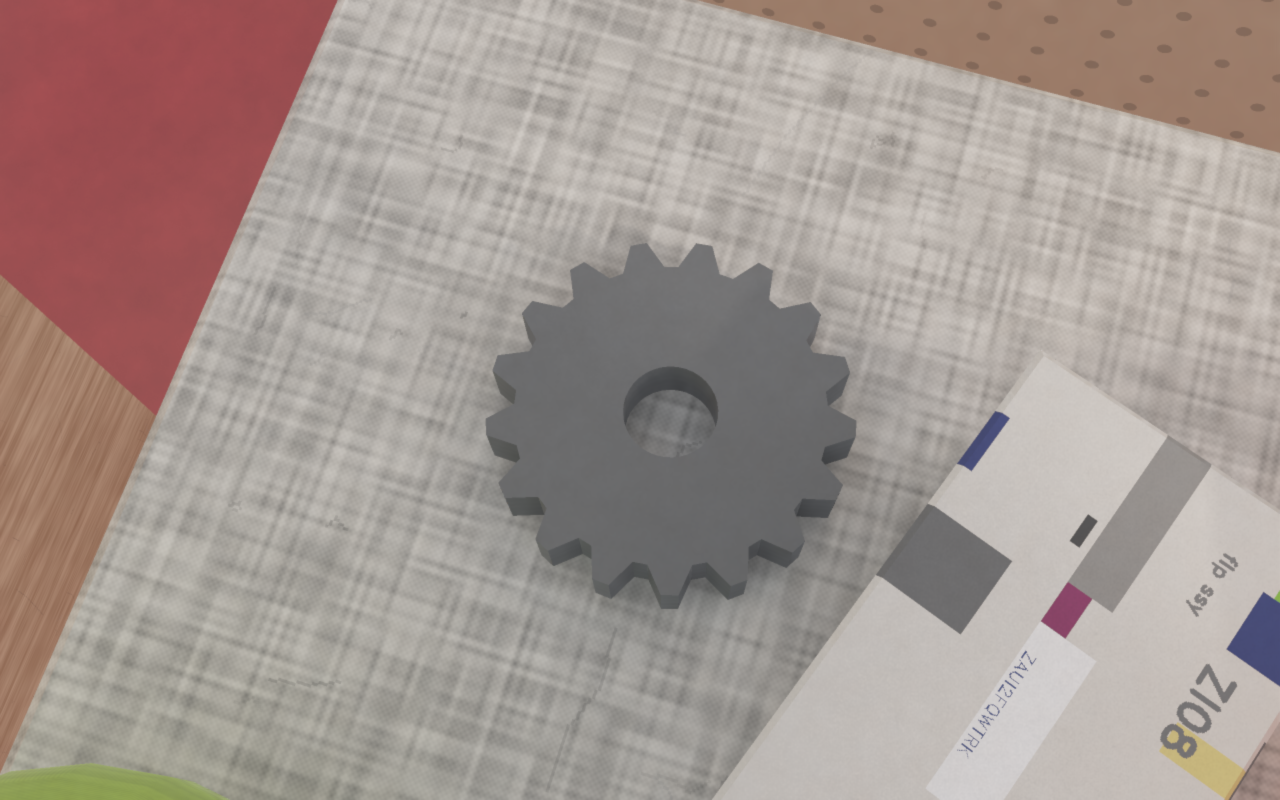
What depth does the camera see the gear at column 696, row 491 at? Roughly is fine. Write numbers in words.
one hundred ninety-six millimetres
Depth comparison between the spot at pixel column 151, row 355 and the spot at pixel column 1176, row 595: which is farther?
the spot at pixel column 151, row 355
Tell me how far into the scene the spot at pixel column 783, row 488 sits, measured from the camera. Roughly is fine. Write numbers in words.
one hundred ninety-six millimetres
